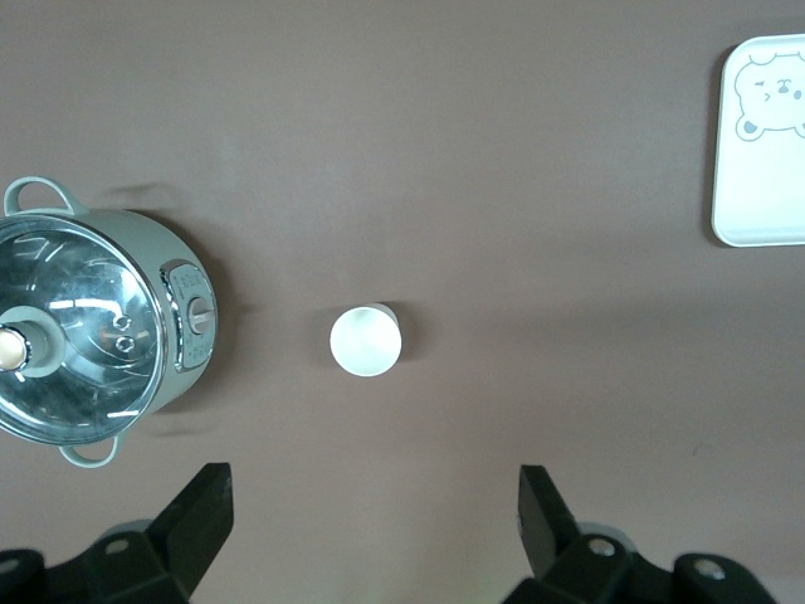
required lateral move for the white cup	Left.
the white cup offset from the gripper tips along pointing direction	14.1 inches.
